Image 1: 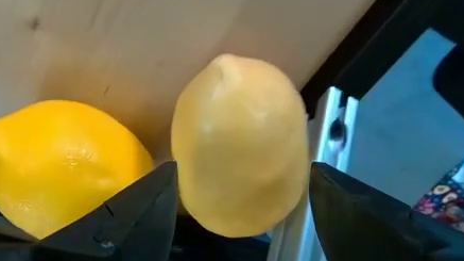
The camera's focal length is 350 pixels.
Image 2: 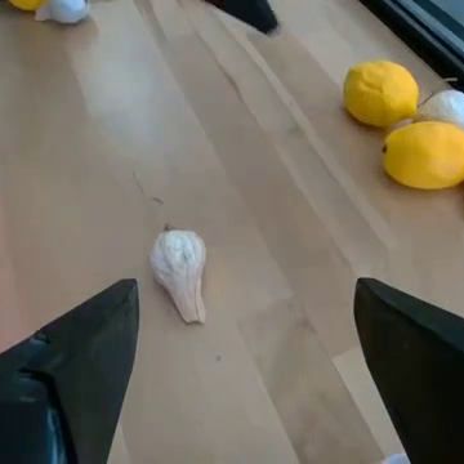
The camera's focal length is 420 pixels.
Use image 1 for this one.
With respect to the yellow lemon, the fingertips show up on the right side of the frame.
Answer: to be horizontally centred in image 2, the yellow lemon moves left.
